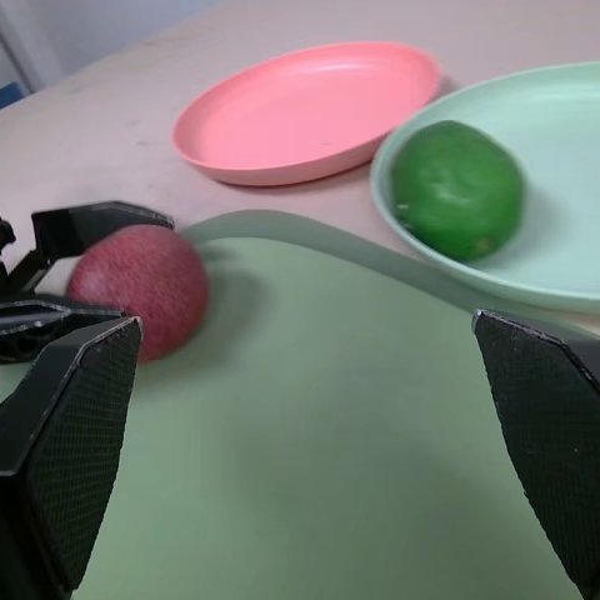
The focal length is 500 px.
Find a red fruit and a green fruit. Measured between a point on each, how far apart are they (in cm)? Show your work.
Red fruit: at (145, 271), depth ≈ 20.0 cm
Green fruit: at (456, 181), depth ≈ 20.9 cm
Difference in the image plane ≈ 13.6 cm
Depth difference = 20.9 - 20.0 = 0.9 cm
Total distance = √(difference in the image plane² + depth difference²) = √(13.6² + 0.9²) = 13.6 cm
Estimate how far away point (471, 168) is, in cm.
20.9
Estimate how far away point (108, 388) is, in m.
0.083
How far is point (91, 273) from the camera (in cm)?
19.9
